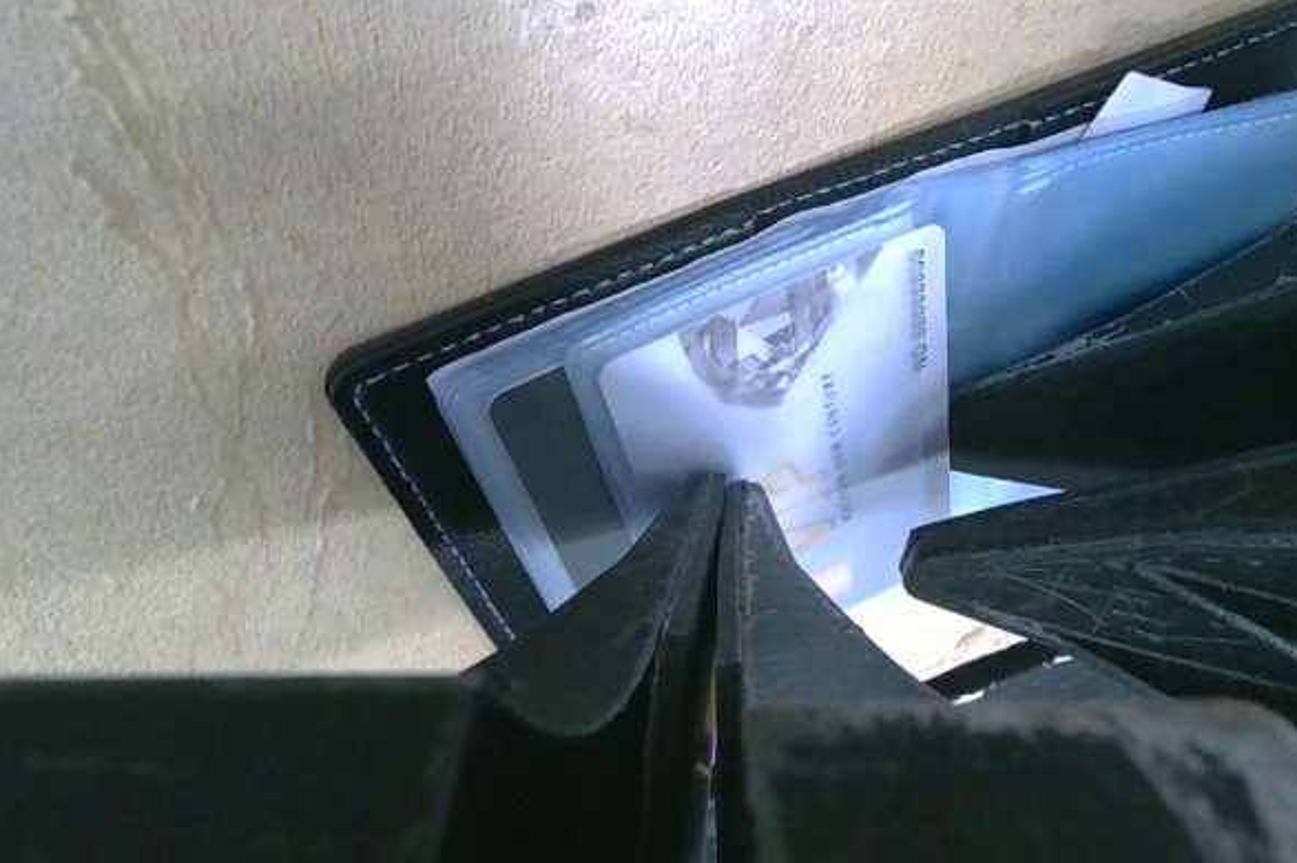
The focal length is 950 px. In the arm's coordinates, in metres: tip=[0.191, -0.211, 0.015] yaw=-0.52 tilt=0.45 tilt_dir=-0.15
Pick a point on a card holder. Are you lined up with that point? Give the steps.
Card holder: at (1258, 56)
Where the gripper would land: (695, 446)
Offset right in the picture ≈ 0.091 m
Offset up in the picture ≈ 0.056 m
Picture right, in the arm's axes = (cos(yaw), sin(yaw)) = (cos(-0.52), sin(-0.52)) = (0.868, -0.497)
Picture up, in the arm's axes = (-sin(yaw), cos(yaw)) = (0.497, 0.868)
Move = offset right × picture right + offset up × picture up = 0.091 × (0.868, -0.497) + 0.056 × (0.497, 0.868) = (0.107, 0.003) m
Target = tip + move = (0.191, -0.211) + (0.107, 0.003) = (0.298, -0.208) m
Distance to move = √(0.107² + 0.003²) = 0.107 m
Lined up (within 0.02 m)? 0.107 ≥ 0.02, so no
